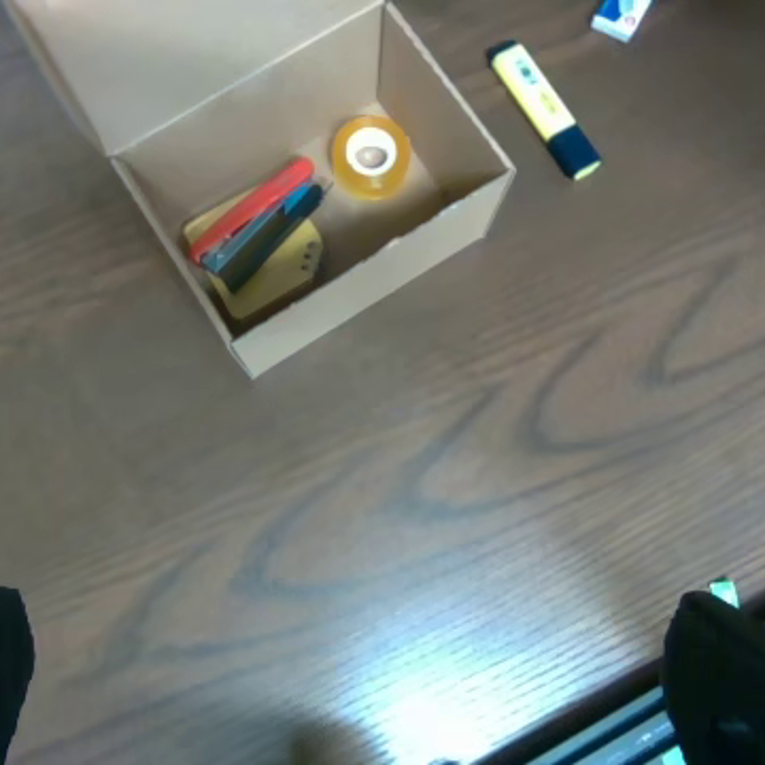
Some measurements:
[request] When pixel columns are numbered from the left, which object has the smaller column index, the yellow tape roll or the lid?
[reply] the lid
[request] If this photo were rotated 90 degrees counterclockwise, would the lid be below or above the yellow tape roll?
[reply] below
